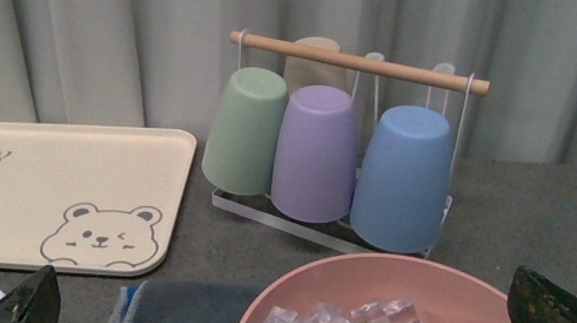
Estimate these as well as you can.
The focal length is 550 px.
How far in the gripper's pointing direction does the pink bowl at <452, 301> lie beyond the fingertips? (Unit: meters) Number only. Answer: 0.199
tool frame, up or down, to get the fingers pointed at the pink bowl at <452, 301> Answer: down
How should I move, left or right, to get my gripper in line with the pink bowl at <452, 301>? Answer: right
